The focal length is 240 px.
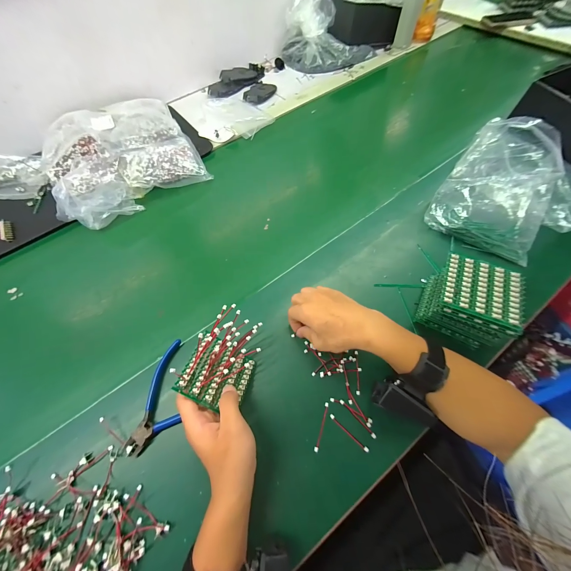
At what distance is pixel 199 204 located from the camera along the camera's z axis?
61.2 cm

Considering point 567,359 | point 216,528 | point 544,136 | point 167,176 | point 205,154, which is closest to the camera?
point 216,528

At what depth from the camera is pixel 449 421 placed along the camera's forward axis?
29.7cm

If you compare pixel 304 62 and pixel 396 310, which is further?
pixel 304 62

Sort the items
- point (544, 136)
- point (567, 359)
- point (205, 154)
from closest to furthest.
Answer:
1. point (544, 136)
2. point (205, 154)
3. point (567, 359)

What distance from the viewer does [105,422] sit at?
1.056 ft

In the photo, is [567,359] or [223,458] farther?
[567,359]

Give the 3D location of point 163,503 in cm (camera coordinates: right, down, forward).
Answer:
(-14.9, 26.6, 29.3)

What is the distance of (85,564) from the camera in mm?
265

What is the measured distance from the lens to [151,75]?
711mm

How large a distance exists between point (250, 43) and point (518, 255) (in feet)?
3.042

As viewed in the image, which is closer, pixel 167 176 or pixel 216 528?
pixel 216 528

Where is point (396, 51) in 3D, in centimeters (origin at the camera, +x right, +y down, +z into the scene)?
(35.2, -74.6, 76.7)

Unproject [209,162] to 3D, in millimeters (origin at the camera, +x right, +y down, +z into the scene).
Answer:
(-191, -308, 605)

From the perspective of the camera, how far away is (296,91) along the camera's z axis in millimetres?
700

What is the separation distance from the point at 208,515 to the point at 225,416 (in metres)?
0.090

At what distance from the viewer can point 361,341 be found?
0.282m

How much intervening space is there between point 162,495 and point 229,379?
0.520 ft

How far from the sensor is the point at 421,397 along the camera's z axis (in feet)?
0.915

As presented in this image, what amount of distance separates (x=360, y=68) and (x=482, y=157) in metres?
0.524

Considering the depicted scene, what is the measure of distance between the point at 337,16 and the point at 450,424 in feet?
3.601

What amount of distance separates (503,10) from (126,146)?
127.6cm

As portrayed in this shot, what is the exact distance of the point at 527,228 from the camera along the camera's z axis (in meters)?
0.410
